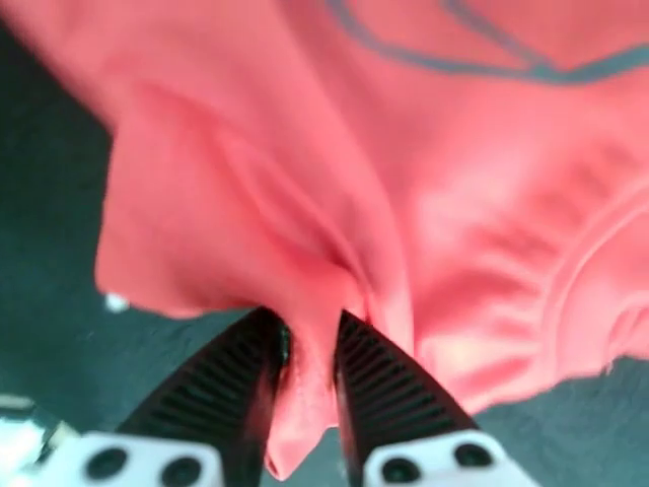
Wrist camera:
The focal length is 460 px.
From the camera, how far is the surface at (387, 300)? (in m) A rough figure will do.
0.15 m
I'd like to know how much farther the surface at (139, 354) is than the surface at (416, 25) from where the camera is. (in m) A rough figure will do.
0.08 m
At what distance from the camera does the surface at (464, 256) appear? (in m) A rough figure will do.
0.15 m
